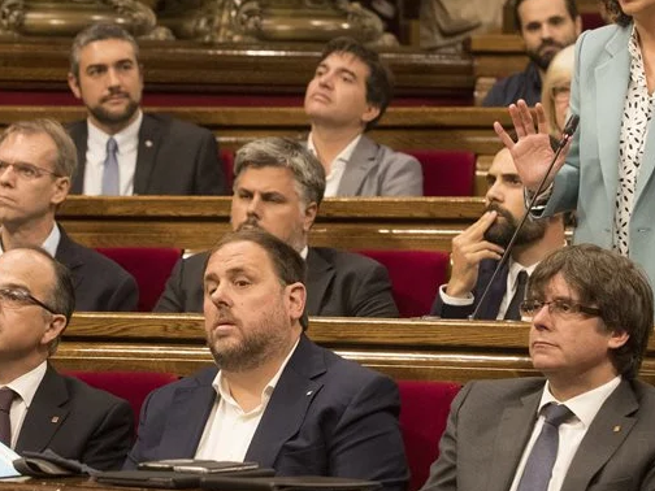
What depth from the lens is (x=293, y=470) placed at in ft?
21.6

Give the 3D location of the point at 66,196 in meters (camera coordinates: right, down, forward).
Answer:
(-0.53, -0.10, 9.12)

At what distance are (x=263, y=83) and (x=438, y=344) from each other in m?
6.13

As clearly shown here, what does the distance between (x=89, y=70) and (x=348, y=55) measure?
713mm

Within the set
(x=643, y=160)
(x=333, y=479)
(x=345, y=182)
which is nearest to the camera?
(x=333, y=479)

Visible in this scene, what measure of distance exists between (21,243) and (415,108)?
9.04 ft

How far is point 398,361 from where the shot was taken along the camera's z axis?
6861 mm

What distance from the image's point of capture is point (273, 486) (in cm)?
521

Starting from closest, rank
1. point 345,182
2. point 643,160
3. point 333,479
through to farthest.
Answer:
point 333,479 → point 643,160 → point 345,182

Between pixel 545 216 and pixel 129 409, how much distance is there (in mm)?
733

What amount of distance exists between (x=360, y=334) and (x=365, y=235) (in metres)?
1.85

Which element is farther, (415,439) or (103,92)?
(103,92)

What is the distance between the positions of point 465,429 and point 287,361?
542 mm

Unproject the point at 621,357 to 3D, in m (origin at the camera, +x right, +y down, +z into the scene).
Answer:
(0.40, 0.15, 6.13)

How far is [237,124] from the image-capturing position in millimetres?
11401

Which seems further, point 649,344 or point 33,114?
point 33,114

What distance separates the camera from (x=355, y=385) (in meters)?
6.60

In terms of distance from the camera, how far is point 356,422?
21.4 ft

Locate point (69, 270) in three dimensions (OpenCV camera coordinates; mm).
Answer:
(-460, 45, 7942)

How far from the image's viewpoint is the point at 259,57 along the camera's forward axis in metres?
12.8

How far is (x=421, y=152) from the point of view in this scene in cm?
1101

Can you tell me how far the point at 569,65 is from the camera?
9235mm

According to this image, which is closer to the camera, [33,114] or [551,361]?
[551,361]
